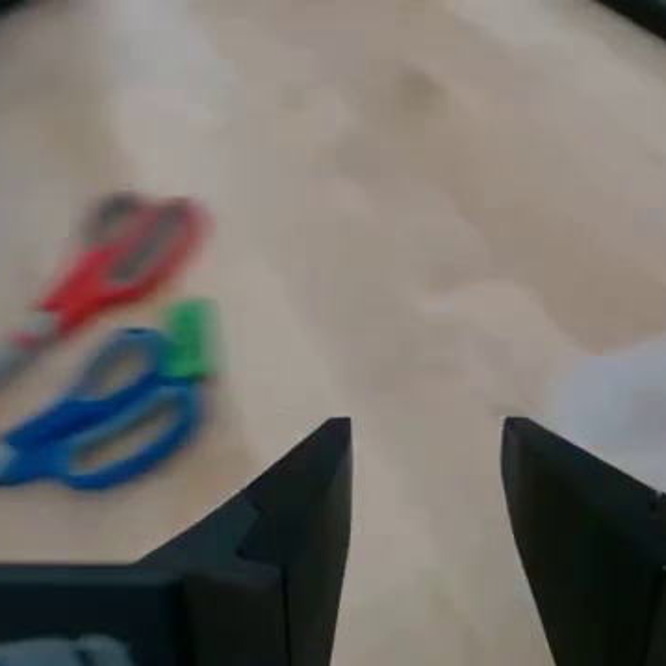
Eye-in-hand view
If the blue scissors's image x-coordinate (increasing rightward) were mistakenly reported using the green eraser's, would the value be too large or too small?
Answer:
too large
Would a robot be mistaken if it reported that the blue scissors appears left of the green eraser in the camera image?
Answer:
no
